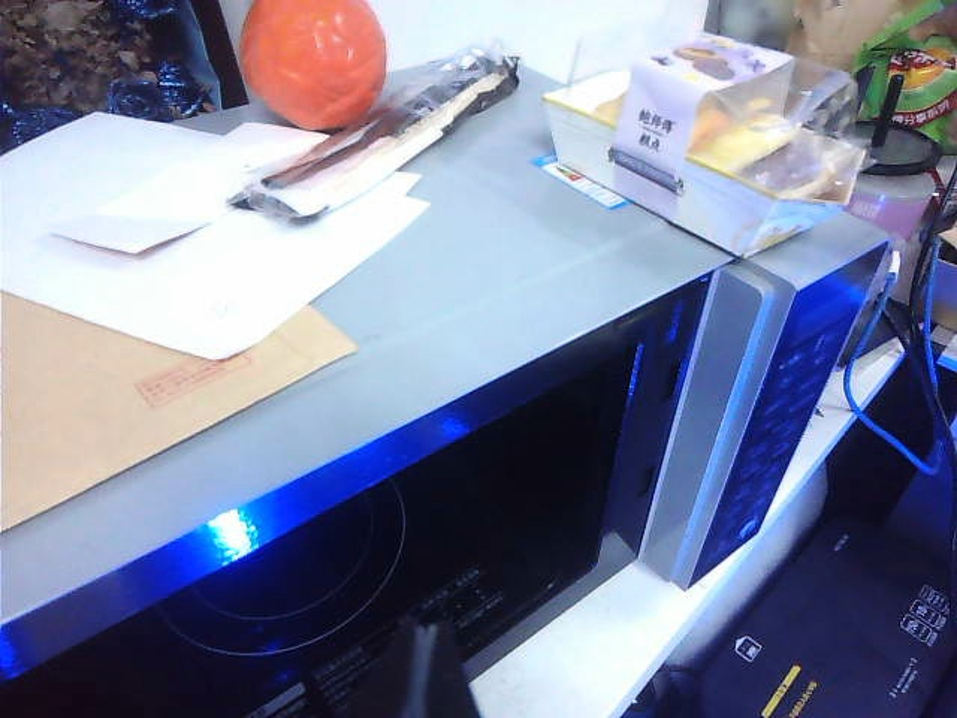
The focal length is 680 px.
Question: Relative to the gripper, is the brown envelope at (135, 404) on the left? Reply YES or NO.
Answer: YES

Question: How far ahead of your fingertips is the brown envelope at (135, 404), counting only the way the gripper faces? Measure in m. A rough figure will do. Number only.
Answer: 0.12

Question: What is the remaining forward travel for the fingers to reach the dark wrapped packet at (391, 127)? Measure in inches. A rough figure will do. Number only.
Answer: 12

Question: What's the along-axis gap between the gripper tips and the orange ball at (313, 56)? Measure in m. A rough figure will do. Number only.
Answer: 0.30

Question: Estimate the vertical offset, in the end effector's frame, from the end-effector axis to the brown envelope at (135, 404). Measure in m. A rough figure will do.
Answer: down by 0.04

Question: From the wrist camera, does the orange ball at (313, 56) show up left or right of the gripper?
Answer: left

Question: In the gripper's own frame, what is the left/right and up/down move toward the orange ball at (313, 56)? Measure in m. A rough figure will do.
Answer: left by 0.08, up by 0.05

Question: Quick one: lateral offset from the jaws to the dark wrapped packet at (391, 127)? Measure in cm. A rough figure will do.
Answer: left by 5

